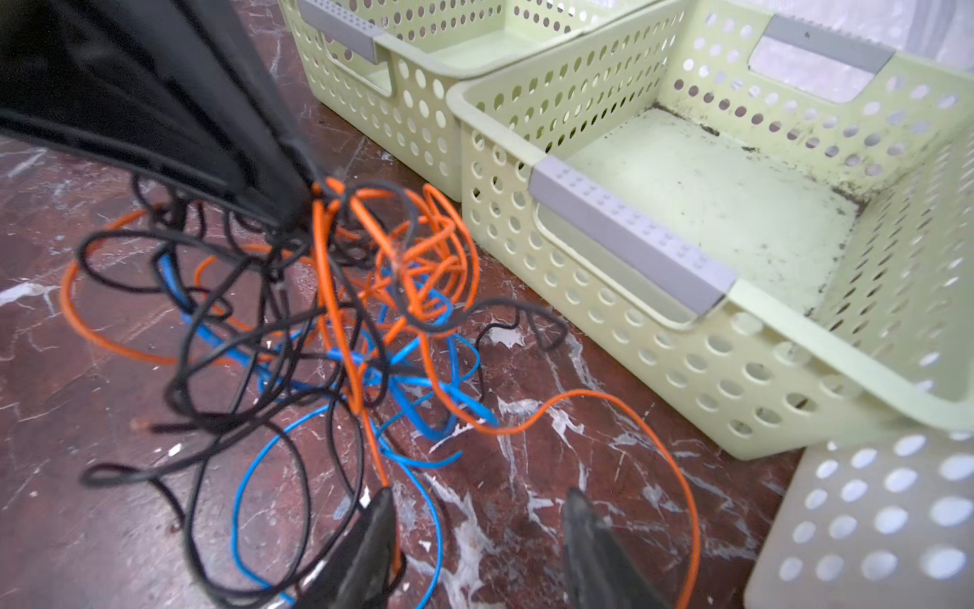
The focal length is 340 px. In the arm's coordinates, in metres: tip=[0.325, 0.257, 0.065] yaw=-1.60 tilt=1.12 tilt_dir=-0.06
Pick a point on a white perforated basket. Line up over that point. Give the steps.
White perforated basket: pixel (671, 187)
Going straight down, the gripper lands at: (468, 528)
Offset right in the picture ≈ 0.155 m
Offset up in the picture ≈ 0.217 m
Picture right, in the arm's axes = (cos(yaw), sin(yaw)) = (cos(-1.60), sin(-1.60)) = (-0.029, -1.000)
Picture up, in the arm's axes = (-sin(yaw), cos(yaw)) = (1.000, -0.029)
Move = offset right · picture right + offset up · picture up = 0.155 · (-0.029, -1.000) + 0.217 · (1.000, -0.029) = (0.213, -0.161) m
Goal = tip + move = (0.325, 0.257) + (0.213, -0.161) = (0.538, 0.096) m
Length of the move = √(0.213² + (-0.161)²) = 0.267 m
Lined up before moving (within 0.02 m)? 0.267 ≥ 0.02, so no
